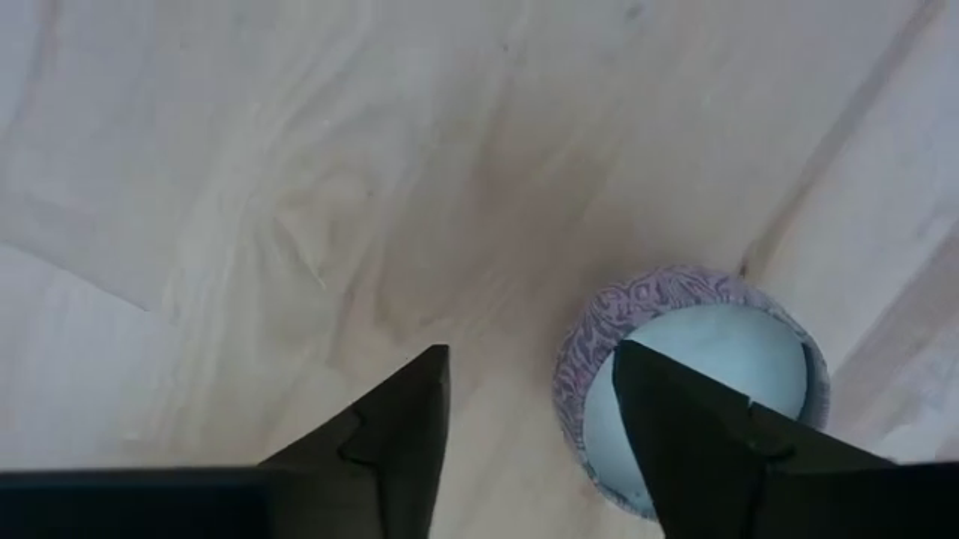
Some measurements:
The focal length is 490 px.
Distance from the claw tips to the purple-patterned cup @ (731, 352) is estimated at 51 mm.
